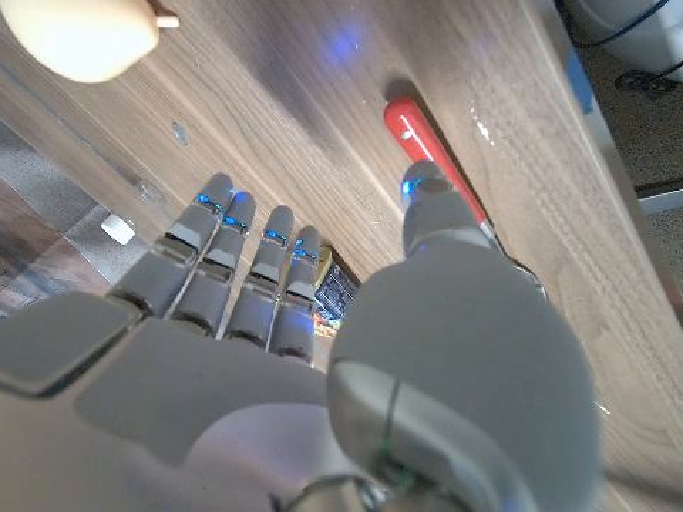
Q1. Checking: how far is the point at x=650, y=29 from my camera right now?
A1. ~0.526 meters

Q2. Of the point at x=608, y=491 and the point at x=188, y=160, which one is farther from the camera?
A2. the point at x=608, y=491

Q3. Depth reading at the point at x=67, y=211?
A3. ~0.572 meters

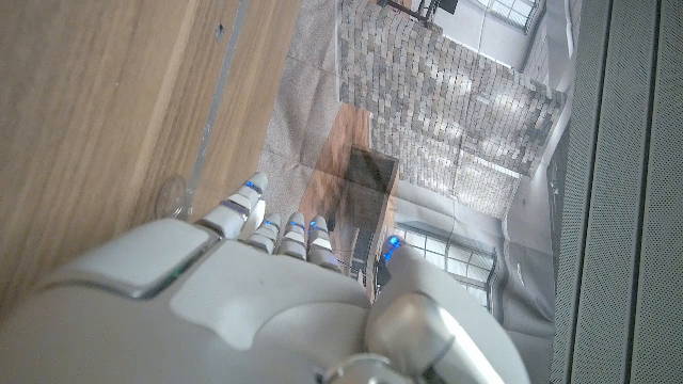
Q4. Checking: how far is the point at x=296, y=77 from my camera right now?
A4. ~0.553 meters

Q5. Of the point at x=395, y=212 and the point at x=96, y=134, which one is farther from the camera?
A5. the point at x=395, y=212

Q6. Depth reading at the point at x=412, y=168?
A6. ~0.587 meters

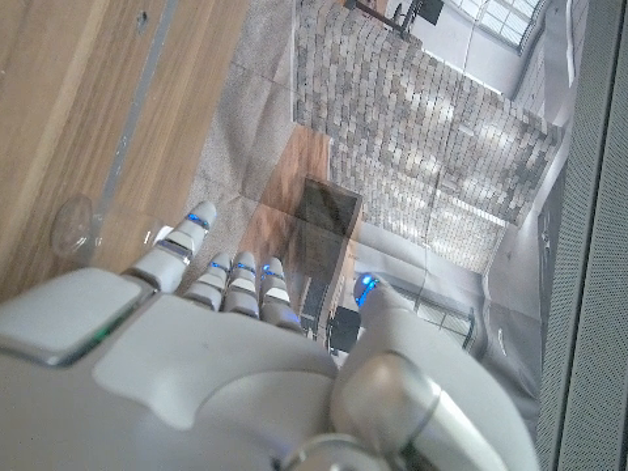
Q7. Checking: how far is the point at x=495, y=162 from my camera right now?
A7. ~0.706 meters

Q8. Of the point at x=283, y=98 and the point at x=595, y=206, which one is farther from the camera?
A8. the point at x=595, y=206

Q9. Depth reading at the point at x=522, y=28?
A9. ~0.794 meters

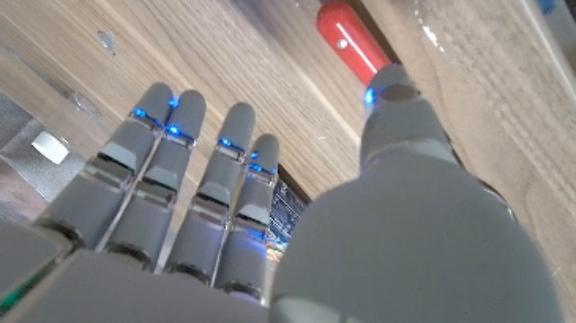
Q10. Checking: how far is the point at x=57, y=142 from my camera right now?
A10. ~0.396 meters

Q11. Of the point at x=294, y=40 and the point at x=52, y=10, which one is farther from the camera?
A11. the point at x=52, y=10

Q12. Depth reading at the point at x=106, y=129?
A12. ~0.476 meters

